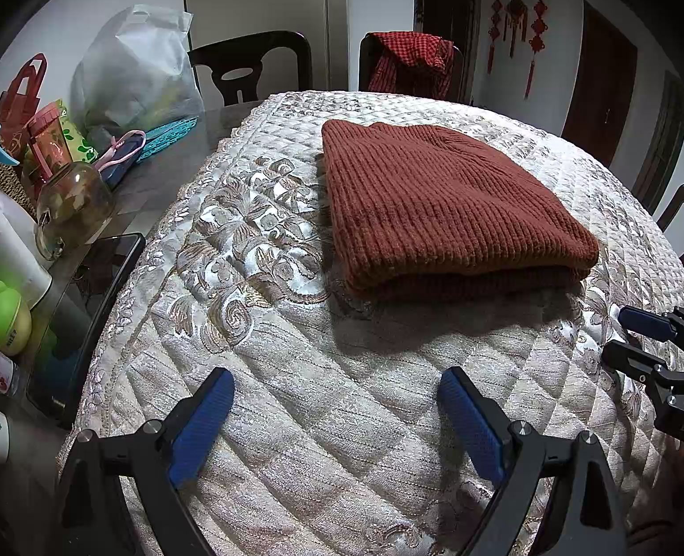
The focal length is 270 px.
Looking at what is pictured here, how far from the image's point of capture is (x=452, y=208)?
0.123 metres

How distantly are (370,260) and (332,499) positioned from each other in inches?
3.90

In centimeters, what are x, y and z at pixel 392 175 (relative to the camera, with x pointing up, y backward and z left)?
(5.8, -14.5, -2.9)

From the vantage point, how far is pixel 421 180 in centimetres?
14.1

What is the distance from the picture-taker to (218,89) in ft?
1.805

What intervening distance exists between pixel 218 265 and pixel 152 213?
0.131 metres

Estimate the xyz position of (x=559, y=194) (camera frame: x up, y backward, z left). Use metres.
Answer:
(0.105, -0.242, -0.264)

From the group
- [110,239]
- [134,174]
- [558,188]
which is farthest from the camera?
[134,174]

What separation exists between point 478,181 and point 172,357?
8.13 inches

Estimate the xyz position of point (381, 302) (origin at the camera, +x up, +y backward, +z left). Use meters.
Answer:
(-0.013, -0.141, -0.021)

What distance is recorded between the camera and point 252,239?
0.172 meters

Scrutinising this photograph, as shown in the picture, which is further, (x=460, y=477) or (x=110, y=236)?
(x=110, y=236)

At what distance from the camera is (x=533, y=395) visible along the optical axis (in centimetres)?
10.4

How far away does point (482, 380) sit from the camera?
0.112 m

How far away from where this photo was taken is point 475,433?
7.3cm

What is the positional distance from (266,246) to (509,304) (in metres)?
0.154

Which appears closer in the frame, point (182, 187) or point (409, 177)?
point (409, 177)

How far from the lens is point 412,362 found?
0.119 metres

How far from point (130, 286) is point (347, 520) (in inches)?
7.36

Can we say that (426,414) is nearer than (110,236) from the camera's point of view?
Yes

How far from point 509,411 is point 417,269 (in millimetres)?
83

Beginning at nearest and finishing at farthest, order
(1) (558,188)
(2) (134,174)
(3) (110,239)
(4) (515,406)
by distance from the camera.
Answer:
(4) (515,406), (3) (110,239), (1) (558,188), (2) (134,174)

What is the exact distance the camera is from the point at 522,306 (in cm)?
13.8
